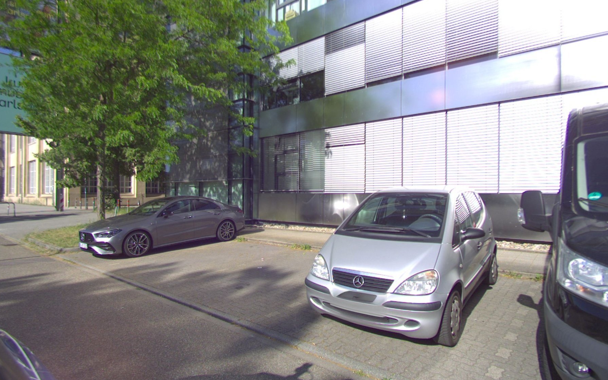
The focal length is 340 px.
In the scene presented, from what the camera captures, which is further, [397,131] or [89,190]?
[89,190]

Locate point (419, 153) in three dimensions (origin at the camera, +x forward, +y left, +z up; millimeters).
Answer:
(9851, -3319, 1027)

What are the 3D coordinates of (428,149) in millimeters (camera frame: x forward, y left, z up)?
(9730, -3524, 1121)

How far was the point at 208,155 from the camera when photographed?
15.1m

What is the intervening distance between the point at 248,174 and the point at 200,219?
5.05 metres

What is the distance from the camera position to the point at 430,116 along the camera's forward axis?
9.62 meters

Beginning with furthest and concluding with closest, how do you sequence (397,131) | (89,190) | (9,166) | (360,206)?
(9,166) > (89,190) > (397,131) > (360,206)

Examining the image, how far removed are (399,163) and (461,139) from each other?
1.82 metres

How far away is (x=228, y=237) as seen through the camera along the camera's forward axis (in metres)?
10.2

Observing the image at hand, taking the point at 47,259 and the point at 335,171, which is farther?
the point at 335,171

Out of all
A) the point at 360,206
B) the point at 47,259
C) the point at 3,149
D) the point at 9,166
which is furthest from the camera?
the point at 3,149

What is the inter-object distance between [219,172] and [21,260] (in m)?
7.75

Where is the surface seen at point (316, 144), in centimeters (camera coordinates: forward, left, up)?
(1271, -45, 164)

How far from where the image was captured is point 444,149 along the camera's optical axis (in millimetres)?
9447

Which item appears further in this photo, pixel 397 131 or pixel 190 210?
pixel 397 131

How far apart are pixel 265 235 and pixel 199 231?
2151 mm

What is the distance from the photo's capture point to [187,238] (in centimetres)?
920

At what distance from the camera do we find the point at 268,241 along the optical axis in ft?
31.7

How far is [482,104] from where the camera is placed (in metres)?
8.85

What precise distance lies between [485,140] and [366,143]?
3396 mm

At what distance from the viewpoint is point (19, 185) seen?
1621 inches

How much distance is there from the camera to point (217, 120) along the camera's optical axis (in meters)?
14.7

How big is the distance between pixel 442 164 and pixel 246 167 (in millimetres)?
7902
